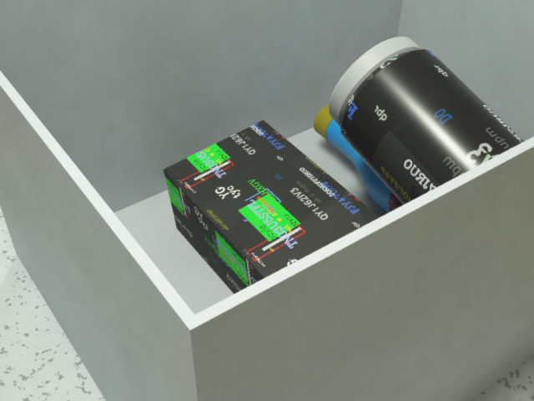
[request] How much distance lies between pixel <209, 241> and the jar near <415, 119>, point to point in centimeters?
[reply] 17.5 centimeters
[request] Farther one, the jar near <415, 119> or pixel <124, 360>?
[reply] The jar near <415, 119>
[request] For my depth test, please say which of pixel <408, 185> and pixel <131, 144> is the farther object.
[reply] Pixel <131, 144>
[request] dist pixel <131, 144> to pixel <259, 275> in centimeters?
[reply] 17.4 centimeters
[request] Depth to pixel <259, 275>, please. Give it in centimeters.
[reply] 45.9 centimeters
